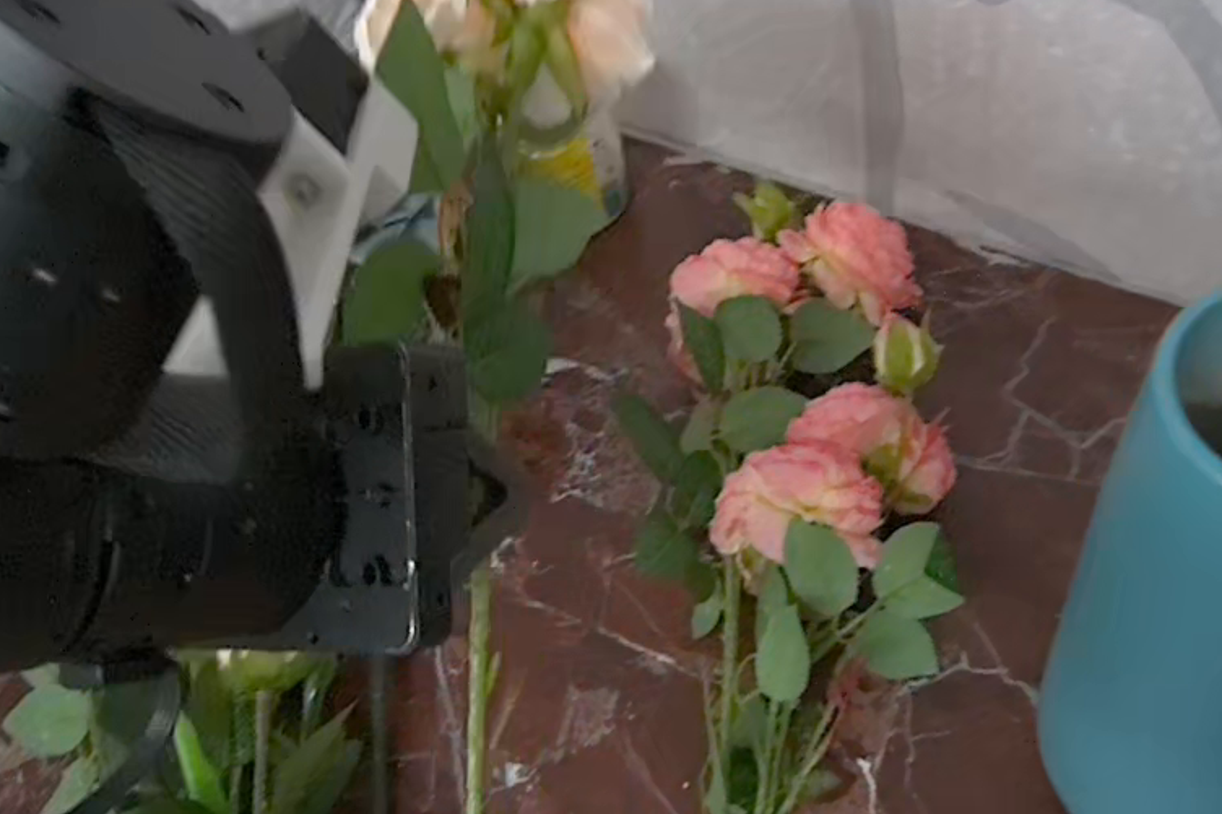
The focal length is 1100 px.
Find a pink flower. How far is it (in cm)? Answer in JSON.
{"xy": [806, 481], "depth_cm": 46.6}
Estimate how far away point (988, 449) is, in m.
0.534
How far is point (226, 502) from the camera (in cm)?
22.5
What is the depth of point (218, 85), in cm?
16.7
